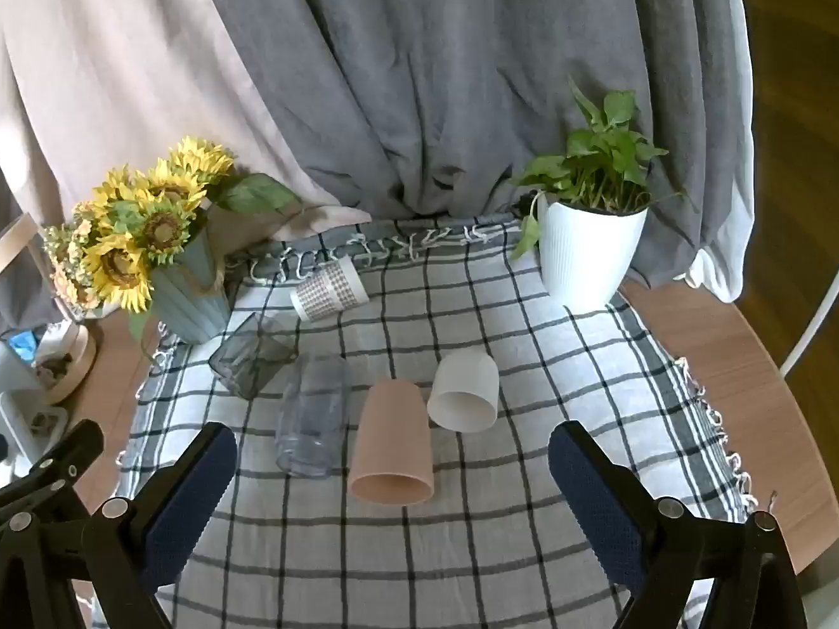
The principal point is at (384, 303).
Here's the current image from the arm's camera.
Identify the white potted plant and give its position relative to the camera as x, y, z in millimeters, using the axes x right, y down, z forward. (217, -81, 385)
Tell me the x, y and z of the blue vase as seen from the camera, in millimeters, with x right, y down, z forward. (-267, -19, 477)
